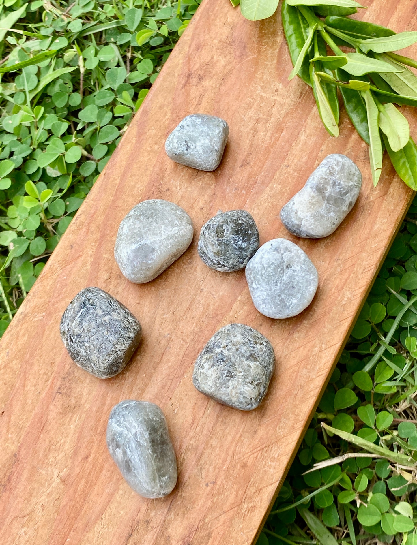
How long is the elongated pointed leaf at [374, 137], as best you can tell? (in cm)
Answer: 3 centimetres
Edge to edge, how wide is the white tumbled stone at [151, 239]?
[1] 2 centimetres
[2] 4 centimetres
Answer: 1
Could you tell me the width of the rounded polished pebble at [142, 447]? (in cm)
Answer: 2 centimetres
What is the longest dimension of the rounded polished pebble at [142, 447]?
[1] 2 centimetres
[2] 3 centimetres
Answer: 2
How much jaw opening does the square-shaped tumbled stone at [99, 332] require? (in cm)
Answer: 2 centimetres
Report the point-to-point distance between the rounded polished pebble at [142, 447] and the white tumbled stone at [151, 239].
[1] 6 centimetres
[2] 14 centimetres
[3] 10 centimetres
Answer: 1
